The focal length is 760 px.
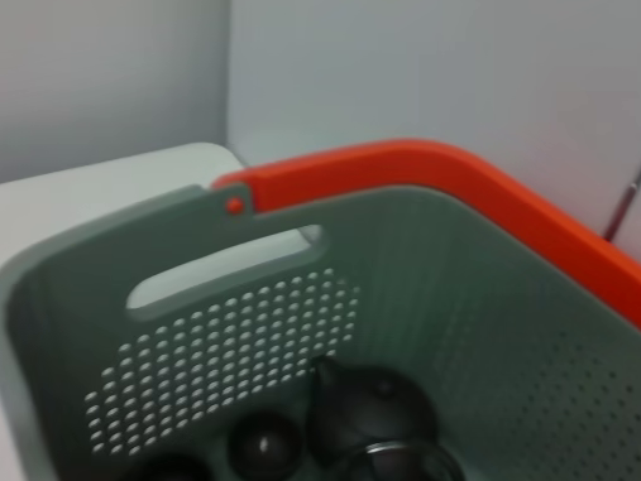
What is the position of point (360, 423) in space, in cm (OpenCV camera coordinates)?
(2.3, 10.4, 43.3)

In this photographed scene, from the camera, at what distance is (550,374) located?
415mm

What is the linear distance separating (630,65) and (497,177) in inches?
3.32

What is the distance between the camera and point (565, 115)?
40.5 centimetres

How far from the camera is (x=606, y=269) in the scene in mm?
369

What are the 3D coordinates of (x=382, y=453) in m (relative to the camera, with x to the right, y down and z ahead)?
(0.033, 0.115, 0.408)

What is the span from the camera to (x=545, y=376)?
1.374 feet

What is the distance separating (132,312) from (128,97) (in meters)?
0.364

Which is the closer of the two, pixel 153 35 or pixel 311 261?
pixel 311 261

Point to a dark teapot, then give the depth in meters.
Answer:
(371, 408), 0.442 meters

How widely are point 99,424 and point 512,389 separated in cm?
23.1

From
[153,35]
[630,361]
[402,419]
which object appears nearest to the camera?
[630,361]

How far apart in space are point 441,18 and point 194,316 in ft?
0.748

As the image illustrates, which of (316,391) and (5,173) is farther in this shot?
(5,173)

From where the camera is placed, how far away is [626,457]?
0.390m

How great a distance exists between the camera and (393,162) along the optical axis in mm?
413

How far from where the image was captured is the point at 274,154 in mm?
669

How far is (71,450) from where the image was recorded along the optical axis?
38.4 cm
